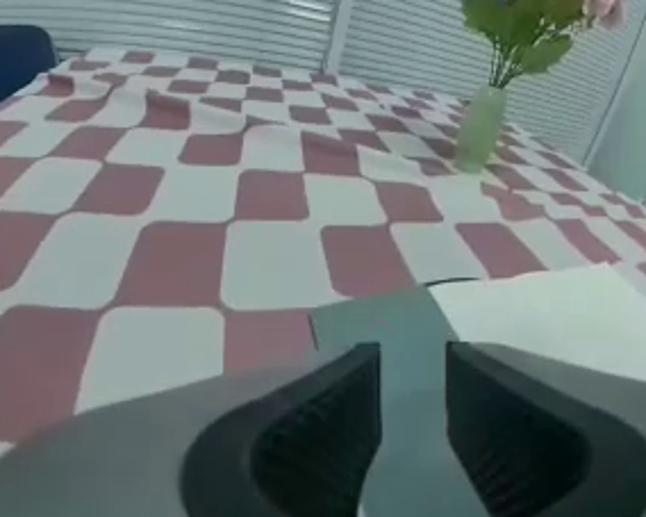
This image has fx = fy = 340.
(1) What's the camera's distance to the surface at column 133, row 156?
a) 33.6 centimetres
b) 47.0 centimetres
Solution: a) 33.6 centimetres
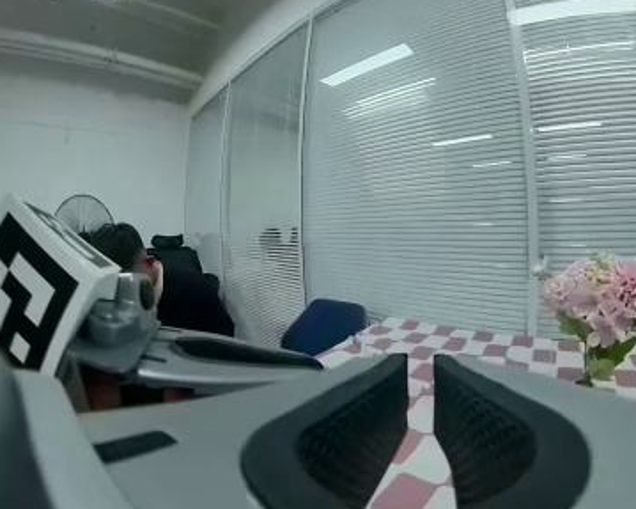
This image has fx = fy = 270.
(2) What's the camera's distance to the surface at column 192, row 178?
a) 102.8 centimetres
b) 175.5 centimetres
c) 299.9 centimetres
d) 60.1 centimetres
Solution: c) 299.9 centimetres
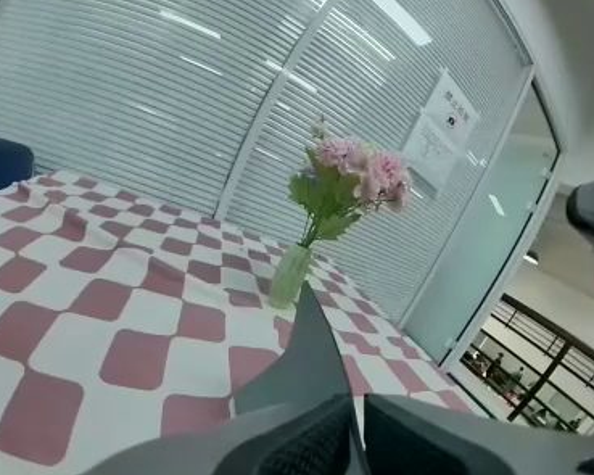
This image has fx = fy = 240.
(3) What's the camera's distance to the surface at column 404, row 140?
a) 176.4 centimetres
b) 48.2 centimetres
c) 92.2 centimetres
d) 337.5 centimetres
Solution: c) 92.2 centimetres
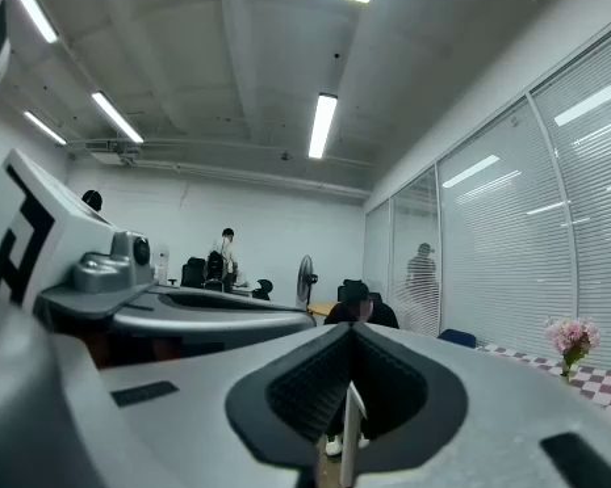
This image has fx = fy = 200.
(4) What's the camera's distance to the surface at column 298, row 122?
a) 61.6 centimetres
b) 107.8 centimetres
c) 330.6 centimetres
d) 188.8 centimetres
Solution: c) 330.6 centimetres
